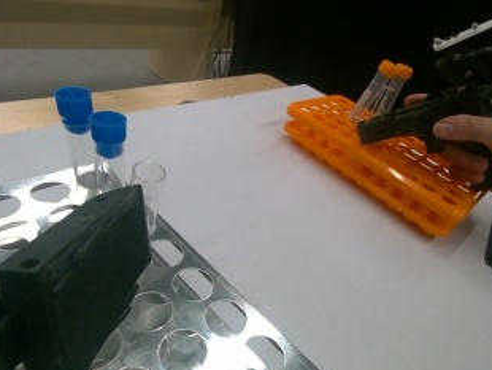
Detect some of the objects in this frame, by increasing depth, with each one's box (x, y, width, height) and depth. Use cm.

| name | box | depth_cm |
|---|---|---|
| test tube with blue cap | [89, 111, 40, 83] | 15.8 |
| clear open test tube | [130, 160, 37, 73] | 15.9 |
| test tube with blue cap | [54, 86, 40, 101] | 16.4 |
| orange plastic test tube rack | [284, 95, 202, 142] | 36.0 |
| clear open test tube | [349, 59, 46, 63] | 39.7 |

